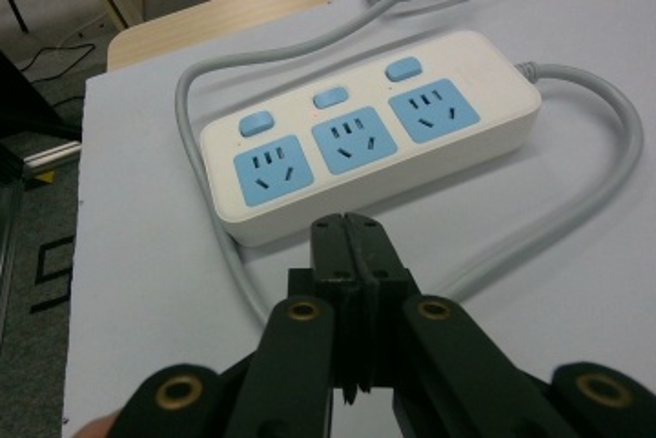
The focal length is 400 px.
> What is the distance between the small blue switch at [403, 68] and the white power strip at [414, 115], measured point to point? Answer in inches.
approx 1.3 inches
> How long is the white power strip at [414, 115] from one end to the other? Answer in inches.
That's around 6.4 inches.
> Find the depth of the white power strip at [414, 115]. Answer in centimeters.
That's 19.4 centimeters.
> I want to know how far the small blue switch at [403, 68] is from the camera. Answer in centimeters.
Looks like 20.9 centimeters.
